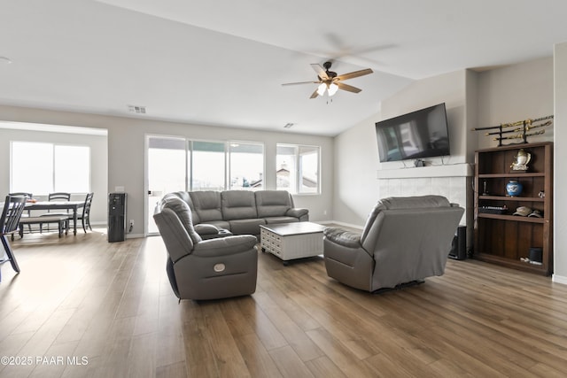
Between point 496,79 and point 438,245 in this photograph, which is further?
point 496,79

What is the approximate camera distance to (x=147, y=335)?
1.98m

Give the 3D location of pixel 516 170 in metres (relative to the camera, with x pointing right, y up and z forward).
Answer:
(3.41, 0.27, 3.78)

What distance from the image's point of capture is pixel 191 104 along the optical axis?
17.1 feet

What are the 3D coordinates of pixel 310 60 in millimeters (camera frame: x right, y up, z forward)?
(433, 2058, 4129)

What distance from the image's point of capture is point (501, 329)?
2059 millimetres

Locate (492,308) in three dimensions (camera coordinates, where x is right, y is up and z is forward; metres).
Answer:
(1.97, -1.13, 2.43)

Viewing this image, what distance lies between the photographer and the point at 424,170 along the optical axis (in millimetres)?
4742

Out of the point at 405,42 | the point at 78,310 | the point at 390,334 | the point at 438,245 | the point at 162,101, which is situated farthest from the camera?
the point at 162,101

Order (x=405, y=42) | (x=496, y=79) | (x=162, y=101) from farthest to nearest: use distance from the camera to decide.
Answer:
(x=162, y=101) → (x=496, y=79) → (x=405, y=42)

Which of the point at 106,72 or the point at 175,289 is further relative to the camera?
the point at 106,72

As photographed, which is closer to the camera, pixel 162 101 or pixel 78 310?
pixel 78 310

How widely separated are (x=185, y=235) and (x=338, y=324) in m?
1.54

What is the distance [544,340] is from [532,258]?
7.15 ft

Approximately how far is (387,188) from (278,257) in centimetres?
307

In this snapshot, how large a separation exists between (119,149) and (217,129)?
7.25ft

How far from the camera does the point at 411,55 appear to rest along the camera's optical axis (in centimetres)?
380

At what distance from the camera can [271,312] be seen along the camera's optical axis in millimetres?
2350

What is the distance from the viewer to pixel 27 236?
18.3ft

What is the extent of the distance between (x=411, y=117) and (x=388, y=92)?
92 centimetres

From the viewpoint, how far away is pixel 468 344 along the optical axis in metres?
1.86

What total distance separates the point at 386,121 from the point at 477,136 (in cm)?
156

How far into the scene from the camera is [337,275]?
9.69 ft
